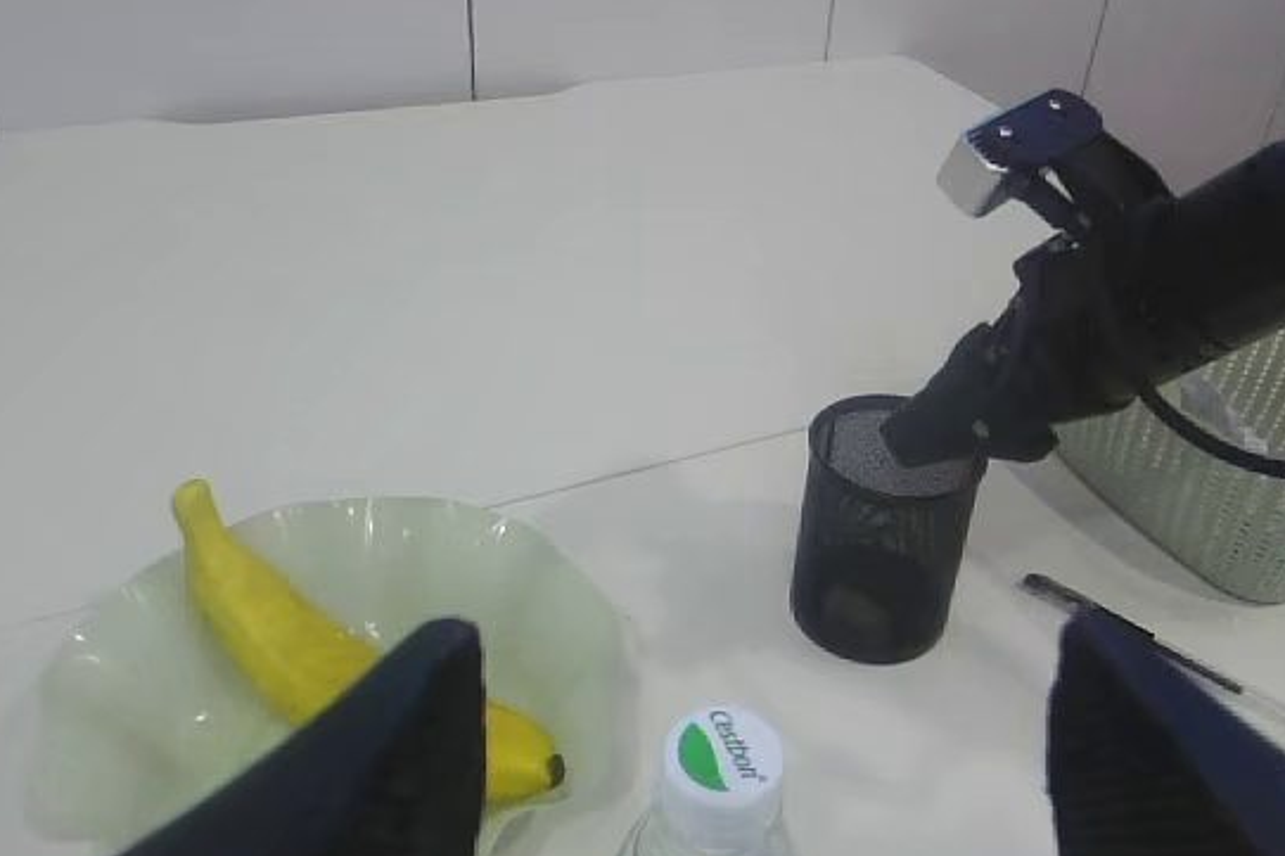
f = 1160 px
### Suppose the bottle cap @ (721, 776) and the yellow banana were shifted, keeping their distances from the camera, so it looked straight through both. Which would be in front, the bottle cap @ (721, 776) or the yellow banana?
the bottle cap

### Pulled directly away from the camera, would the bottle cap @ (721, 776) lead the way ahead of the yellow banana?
no

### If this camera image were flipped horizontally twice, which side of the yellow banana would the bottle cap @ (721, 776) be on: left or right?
right

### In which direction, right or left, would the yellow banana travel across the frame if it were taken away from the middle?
left

